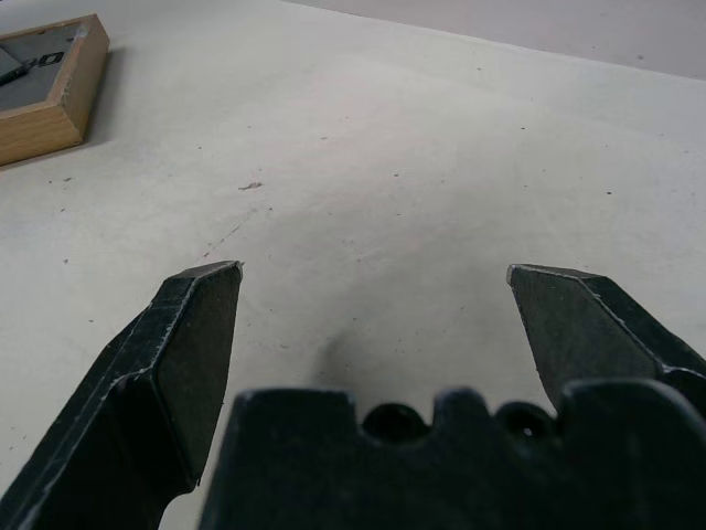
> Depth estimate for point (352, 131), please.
19.9 cm
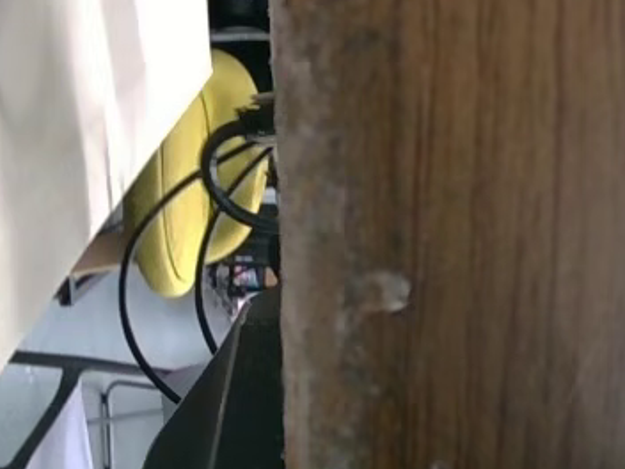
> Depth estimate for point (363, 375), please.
5.4 cm
